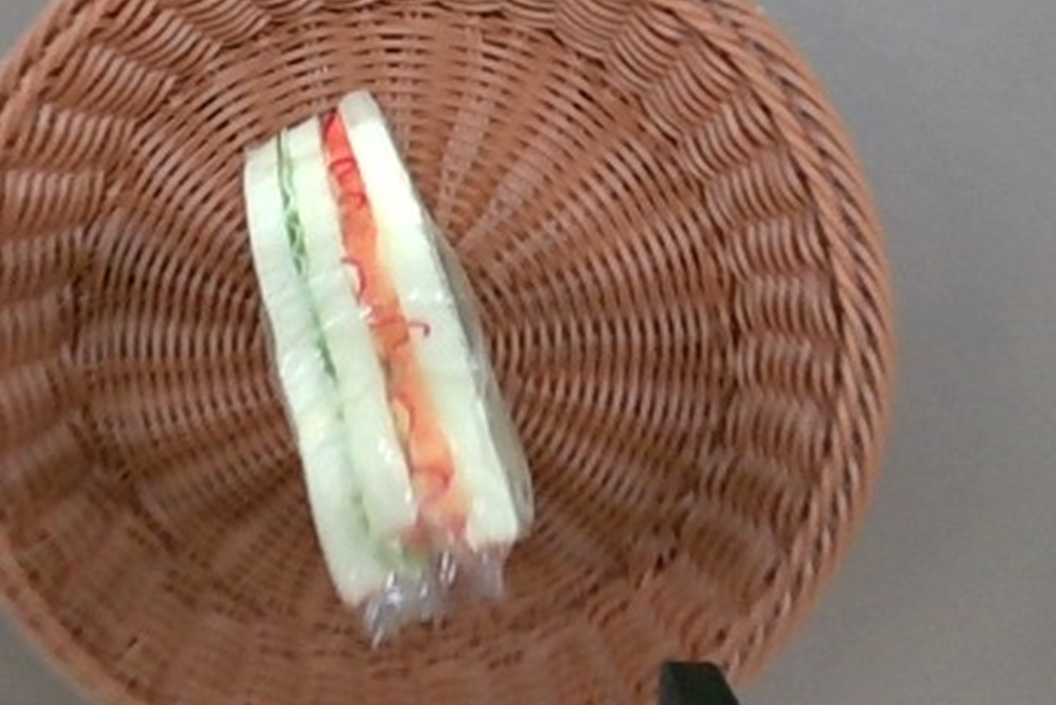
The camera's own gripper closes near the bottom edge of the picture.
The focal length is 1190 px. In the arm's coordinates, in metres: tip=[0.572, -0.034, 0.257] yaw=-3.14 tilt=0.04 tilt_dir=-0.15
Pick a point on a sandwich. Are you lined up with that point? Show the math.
Sandwich: pixel (379, 379)
Going straight down, the gripper lands at: (377, 424)
Offset right in the picture ≈ 0.001 m
Offset up in the picture ≈ 0.009 m
Picture right, in the arm's axes = (cos(yaw), sin(yaw)) = (cos(-3.14), sin(-3.14)) = (-1.000, -0.002)
Picture up, in the arm's axes = (-sin(yaw), cos(yaw)) = (0.002, -1.000)
Move = offset right × picture right + offset up × picture up = 0.001 × (-1.000, -0.002) + 0.009 × (0.002, -1.000) = (-0.001, -0.009) m
Target = tip + move = (0.572, -0.034) + (-0.001, -0.009) = (0.571, -0.043) m
Distance to move = √((-0.001)² + (-0.009)²) = 0.009 m
Lined up (within 0.02 m)? 0.009 < 0.02, so yes
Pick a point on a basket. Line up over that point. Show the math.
Basket: pixel (77, 315)
Going straight down, the gripper lands at: (377, 424)
Offset right in the picture ≈ -0.107 m
Offset up in the picture ≈ 0.009 m
Picture right, in the arm's axes = (cos(yaw), sin(yaw)) = (cos(-3.14), sin(-3.14)) = (-1.000, -0.002)
Picture up, in the arm's axes = (-sin(yaw), cos(yaw)) = (0.002, -1.000)
Move = offset right × picture right + offset up × picture up = -0.107 × (-1.000, -0.002) + 0.009 × (0.002, -1.000) = (0.107, -0.009) m
Target = tip + move = (0.572, -0.034) + (0.107, -0.009) = (0.679, -0.043) m
Distance to move = √(0.107² + (-0.009)²) = 0.107 m
Lined up before moving (within 0.02 m)? 0.107 ≥ 0.02, so no
